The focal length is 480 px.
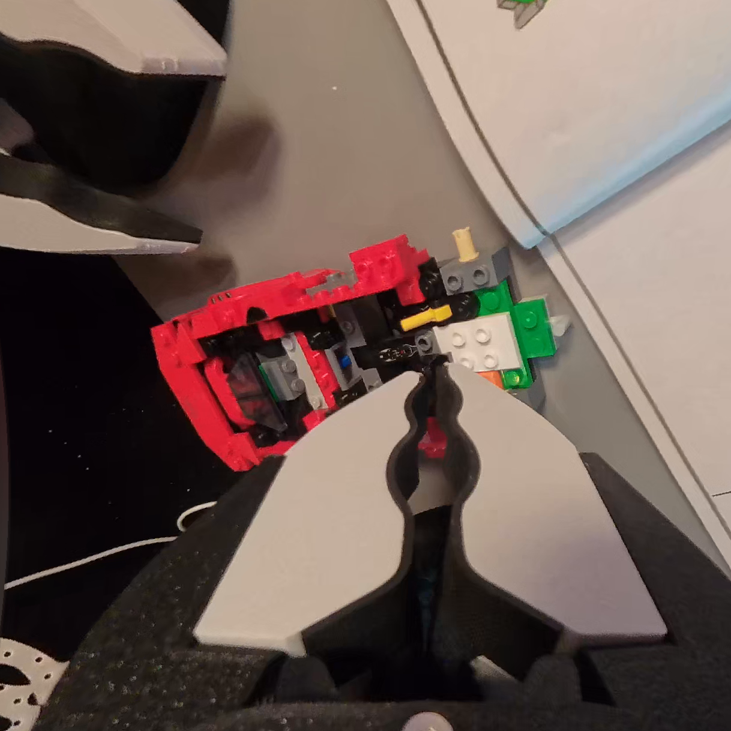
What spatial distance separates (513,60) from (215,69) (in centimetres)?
7.8

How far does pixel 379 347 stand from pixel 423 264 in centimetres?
3.1

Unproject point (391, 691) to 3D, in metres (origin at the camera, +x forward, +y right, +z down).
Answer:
(0.164, 0.010, 0.118)

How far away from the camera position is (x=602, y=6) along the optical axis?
9.3 centimetres

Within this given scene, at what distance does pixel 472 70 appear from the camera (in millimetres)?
111

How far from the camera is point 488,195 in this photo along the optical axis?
0.385 ft

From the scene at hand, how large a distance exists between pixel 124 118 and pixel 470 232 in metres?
0.120

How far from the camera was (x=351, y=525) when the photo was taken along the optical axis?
0.258ft

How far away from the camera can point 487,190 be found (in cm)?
11.7

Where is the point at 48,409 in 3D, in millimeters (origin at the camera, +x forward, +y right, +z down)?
(260, -150, 24)

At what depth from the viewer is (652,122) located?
9.4 centimetres

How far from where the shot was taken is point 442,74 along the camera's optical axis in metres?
0.116

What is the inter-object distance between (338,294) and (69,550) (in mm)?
199

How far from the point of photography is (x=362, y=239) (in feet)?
0.534

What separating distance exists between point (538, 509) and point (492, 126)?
0.085 meters

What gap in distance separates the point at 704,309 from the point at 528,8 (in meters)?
0.077

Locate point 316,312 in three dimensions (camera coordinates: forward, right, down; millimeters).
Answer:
(164, -14, -16)

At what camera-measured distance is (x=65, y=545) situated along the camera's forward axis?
9.68 inches
